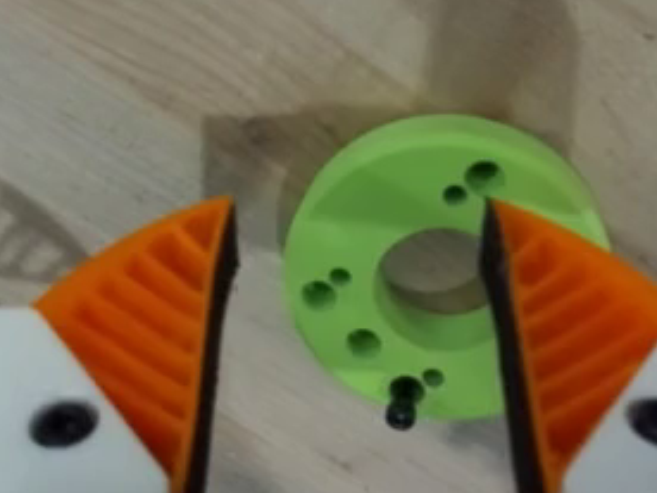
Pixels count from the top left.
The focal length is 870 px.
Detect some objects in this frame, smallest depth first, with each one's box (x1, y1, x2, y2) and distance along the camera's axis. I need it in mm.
- black plastic part: [29, 400, 98, 448]; 94 mm
- green plastic ring: [283, 114, 607, 419]; 223 mm
- black plastic part: [386, 376, 426, 431]; 247 mm

